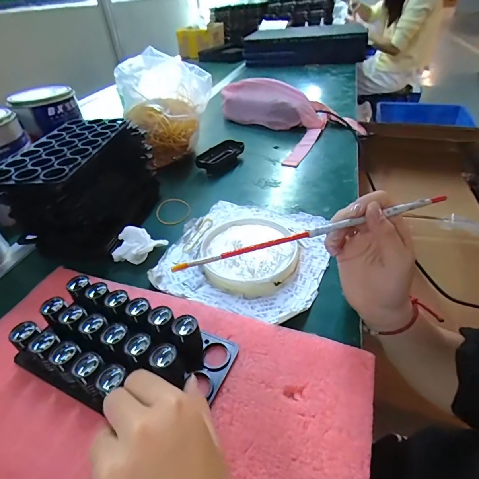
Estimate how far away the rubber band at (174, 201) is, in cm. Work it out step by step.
Edge pixels: (155, 212), (190, 212)
Actual size across the line of sight ~ 5.6 cm
Size in pixels = 190 - 155 = 35 px
Focal length ~ 310 px
Depth = focal length * actual size / size in pixels = 310 * 5.6 / 35 = 49.6 cm
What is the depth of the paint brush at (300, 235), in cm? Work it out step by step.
Edge pixels: (171, 268), (447, 197)
Actual size across the line of sight ~ 24.0 cm
Size in pixels = sqrt((447 - 171)**2 + (268 - 197)**2) = 285 px
Depth = focal length * actual size / size in pixels = 310 * 24.0 / 285 = 26.1 cm
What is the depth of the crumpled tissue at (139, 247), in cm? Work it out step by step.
Edge pixels: (111, 255), (168, 241)
Actual size across the line of sight ~ 7.7 cm
Size in pixels = sqrt((168 - 111)**2 + (255 - 241)**2) = 59 px
Depth = focal length * actual size / size in pixels = 310 * 7.7 / 59 = 40.5 cm
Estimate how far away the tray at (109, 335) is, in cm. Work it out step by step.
Edge pixels: (12, 328), (212, 403)
Actual size across the line of sight ~ 19.4 cm
Size in pixels = sqrt((212 - 12)**2 + (403 - 328)**2) = 214 px
Depth = focal length * actual size / size in pixels = 310 * 19.4 / 214 = 28.1 cm
